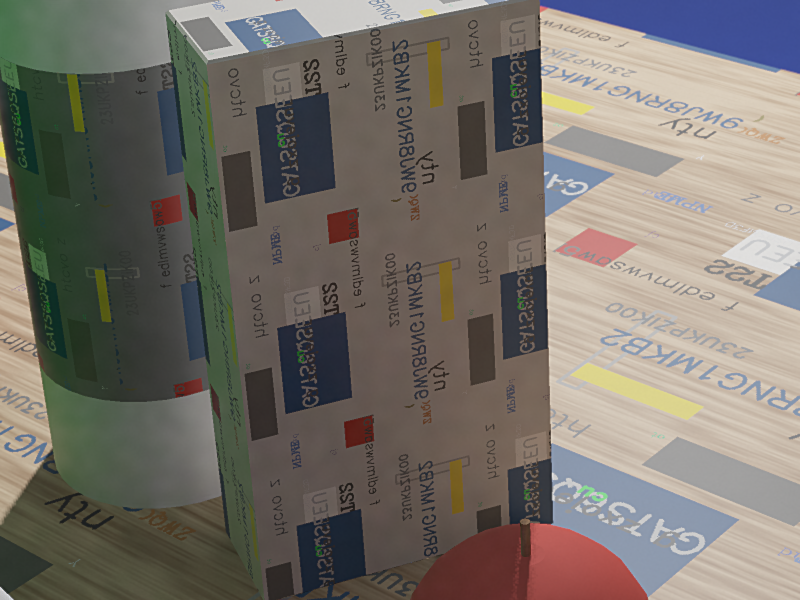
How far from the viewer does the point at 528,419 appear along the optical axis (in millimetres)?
652

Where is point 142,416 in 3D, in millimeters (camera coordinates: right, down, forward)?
(-80, 36, 677)

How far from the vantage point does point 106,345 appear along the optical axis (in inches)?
26.21

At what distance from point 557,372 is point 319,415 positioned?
149 millimetres

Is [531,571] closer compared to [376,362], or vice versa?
[531,571]

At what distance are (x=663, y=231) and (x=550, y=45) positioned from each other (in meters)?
0.186

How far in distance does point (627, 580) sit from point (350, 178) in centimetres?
13.1

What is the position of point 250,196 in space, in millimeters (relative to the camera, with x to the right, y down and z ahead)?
(-40, -28, 584)

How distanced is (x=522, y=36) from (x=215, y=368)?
0.134m

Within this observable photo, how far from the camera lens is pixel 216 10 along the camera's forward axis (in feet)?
1.941

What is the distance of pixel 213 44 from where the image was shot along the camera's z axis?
571 mm

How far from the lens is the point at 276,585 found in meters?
0.646

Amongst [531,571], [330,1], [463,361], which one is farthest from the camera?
[463,361]

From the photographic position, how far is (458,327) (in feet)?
2.059

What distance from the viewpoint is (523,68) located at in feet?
1.957

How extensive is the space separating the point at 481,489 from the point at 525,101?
0.410 feet

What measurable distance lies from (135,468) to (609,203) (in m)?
0.254

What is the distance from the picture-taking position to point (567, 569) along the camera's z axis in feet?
1.816

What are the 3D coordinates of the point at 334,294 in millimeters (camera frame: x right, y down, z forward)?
(-18, -2, 607)

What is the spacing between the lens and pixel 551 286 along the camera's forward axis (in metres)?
0.804

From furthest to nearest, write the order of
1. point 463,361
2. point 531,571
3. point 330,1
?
1. point 463,361
2. point 330,1
3. point 531,571

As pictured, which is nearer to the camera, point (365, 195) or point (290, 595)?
point (365, 195)
